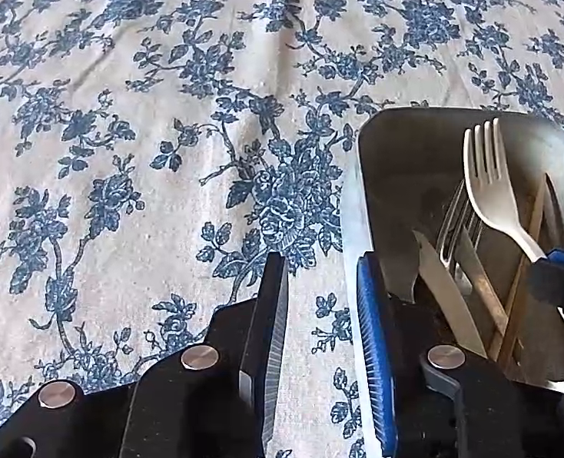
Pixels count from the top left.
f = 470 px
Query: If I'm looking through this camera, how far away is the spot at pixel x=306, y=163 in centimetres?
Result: 25.4 cm.
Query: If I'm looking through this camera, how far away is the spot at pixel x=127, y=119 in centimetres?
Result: 26.0 cm.
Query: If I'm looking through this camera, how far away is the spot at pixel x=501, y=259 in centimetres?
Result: 22.8 cm.
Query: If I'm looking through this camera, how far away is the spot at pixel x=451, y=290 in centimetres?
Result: 19.6 cm.
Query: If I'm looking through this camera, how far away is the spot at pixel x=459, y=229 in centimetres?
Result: 21.8 cm.
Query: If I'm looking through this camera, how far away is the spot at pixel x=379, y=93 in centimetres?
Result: 28.4 cm.
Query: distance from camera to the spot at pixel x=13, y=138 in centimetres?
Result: 24.7 cm.
